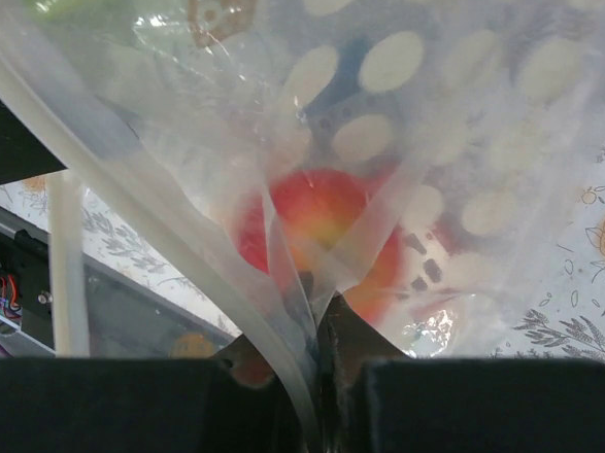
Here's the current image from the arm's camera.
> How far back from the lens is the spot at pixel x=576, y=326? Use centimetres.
31.0 centimetres
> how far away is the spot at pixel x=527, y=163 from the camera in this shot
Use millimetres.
287 millimetres
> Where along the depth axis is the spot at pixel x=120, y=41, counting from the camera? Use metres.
0.350 metres
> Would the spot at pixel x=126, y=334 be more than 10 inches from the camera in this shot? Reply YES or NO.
YES
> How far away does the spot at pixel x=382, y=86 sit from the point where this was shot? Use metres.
0.301 metres
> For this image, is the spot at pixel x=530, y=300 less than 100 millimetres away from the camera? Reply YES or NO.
NO
